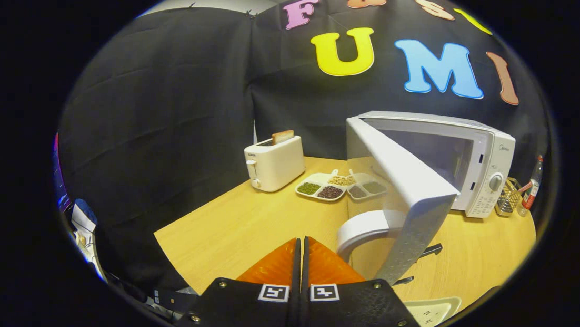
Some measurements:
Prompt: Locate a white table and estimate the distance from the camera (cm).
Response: I don't see the white table anywhere in the frame.

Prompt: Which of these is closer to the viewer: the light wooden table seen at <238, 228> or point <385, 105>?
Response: the light wooden table seen at <238, 228>

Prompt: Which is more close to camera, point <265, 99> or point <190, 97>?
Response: point <190, 97>

